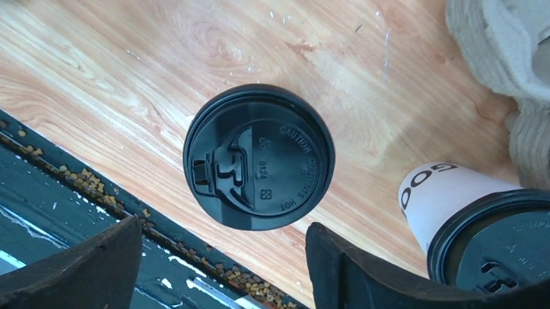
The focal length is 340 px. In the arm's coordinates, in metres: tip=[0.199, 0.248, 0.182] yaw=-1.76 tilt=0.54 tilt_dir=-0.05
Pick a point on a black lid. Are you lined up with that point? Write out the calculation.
Black lid: pixel (259, 154)
Where the gripper would land: (233, 187)
Offset right in the picture ~ 0.015 m
Offset up in the picture ~ 0.020 m
Picture right, in the arm's axes = (cos(yaw), sin(yaw)) = (cos(-1.76), sin(-1.76)) = (-0.188, -0.982)
Picture up, in the arm's axes = (-sin(yaw), cos(yaw)) = (0.982, -0.188)
Move = offset right * picture right + offset up * picture up = 0.015 * (-0.188, -0.982) + 0.020 * (0.982, -0.188) = (0.017, -0.018) m
New position = tip + move = (0.199, 0.248) + (0.017, -0.018) = (0.216, 0.230) m
Length of the move = sqrt(0.017**2 + (-0.018)**2) = 0.025 m
Lined up (within 0.02 m)? 0.025 >= 0.02, so no
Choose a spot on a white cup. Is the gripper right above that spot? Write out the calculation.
White cup: pixel (442, 186)
Where the gripper would land: (233, 187)
Offset right in the picture ~ 0.149 m
Offset up in the picture ~ -0.018 m
Picture right, in the arm's axes = (cos(yaw), sin(yaw)) = (cos(-1.76), sin(-1.76)) = (-0.188, -0.982)
Picture up, in the arm's axes = (-sin(yaw), cos(yaw)) = (0.982, -0.188)
Move = offset right * picture right + offset up * picture up = 0.149 * (-0.188, -0.982) + (-0.018) * (0.982, -0.188) = (-0.046, -0.143) m
New position = tip + move = (0.199, 0.248) + (-0.046, -0.143) = (0.153, 0.105) m
Length of the move = sqrt((-0.046)**2 + (-0.143)**2) = 0.150 m
Lined up (within 0.02 m)? 0.150 >= 0.02, so no
